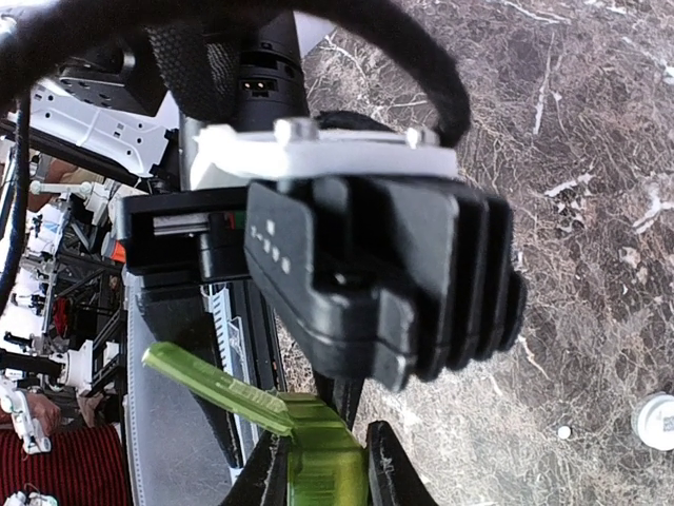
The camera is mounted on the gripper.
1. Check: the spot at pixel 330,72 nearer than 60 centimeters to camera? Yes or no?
yes
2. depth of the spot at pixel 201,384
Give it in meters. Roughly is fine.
0.09 meters
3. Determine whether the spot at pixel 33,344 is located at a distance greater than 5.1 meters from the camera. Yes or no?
no
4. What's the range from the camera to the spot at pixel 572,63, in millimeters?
231 millimeters
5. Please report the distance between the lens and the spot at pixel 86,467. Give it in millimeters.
650 millimeters
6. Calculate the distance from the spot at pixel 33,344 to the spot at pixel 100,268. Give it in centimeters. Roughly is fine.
111 centimeters
